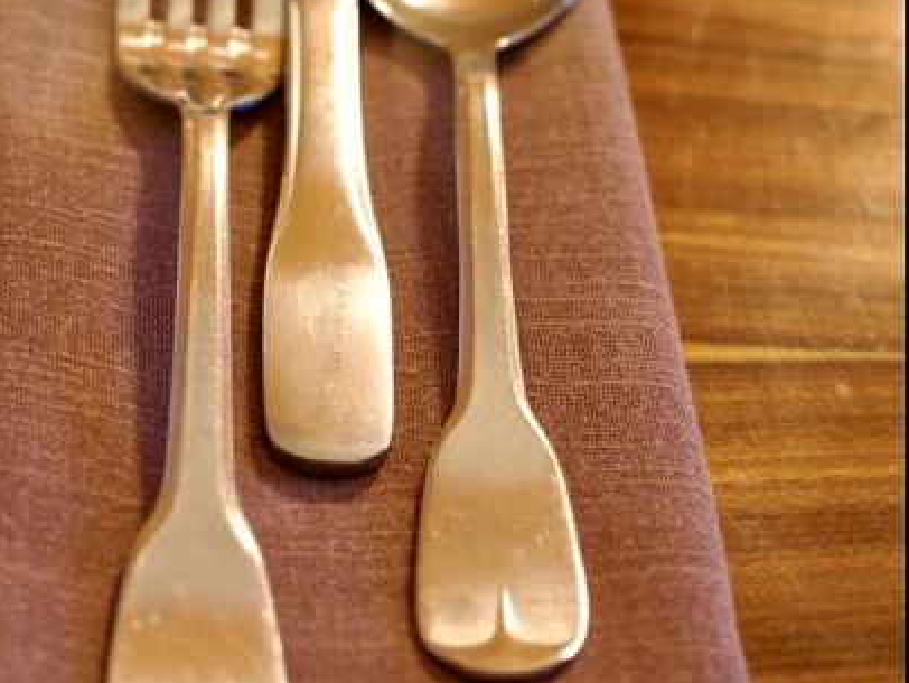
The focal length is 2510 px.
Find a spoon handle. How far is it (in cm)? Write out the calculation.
Pixel: (495, 451)
Endpoints: (473, 52), (504, 675)
Size in pixels = √((504 − 473)² + (675 − 52)²) = 624 px
Real size ≈ 8.5 cm
Distance from the camera = focal length × real size ÷ size in pixels = 2510 × 8.5 ÷ 624 = 34.2 cm
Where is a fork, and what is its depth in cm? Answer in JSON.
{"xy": [193, 525], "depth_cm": 33.5}
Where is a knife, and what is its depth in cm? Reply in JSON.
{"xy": [323, 99], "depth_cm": 39.9}
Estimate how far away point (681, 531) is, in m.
0.348
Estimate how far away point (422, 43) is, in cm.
42.2
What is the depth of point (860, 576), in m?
0.366
